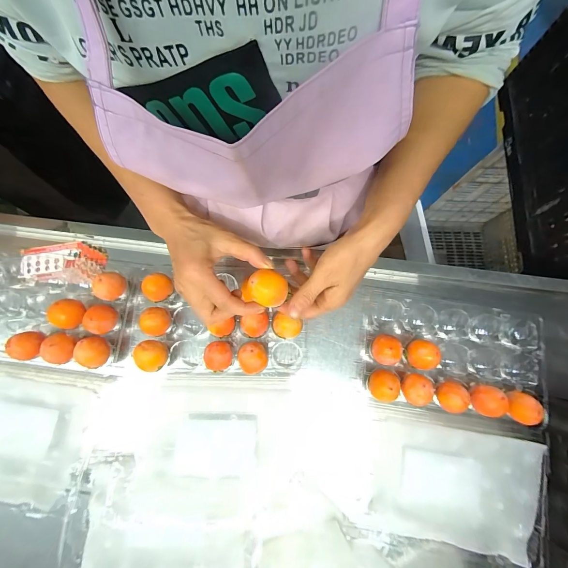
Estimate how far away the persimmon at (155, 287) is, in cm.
38.0
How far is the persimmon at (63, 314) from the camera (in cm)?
37.4
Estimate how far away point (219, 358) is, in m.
0.354
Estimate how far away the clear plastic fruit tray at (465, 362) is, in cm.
37.8
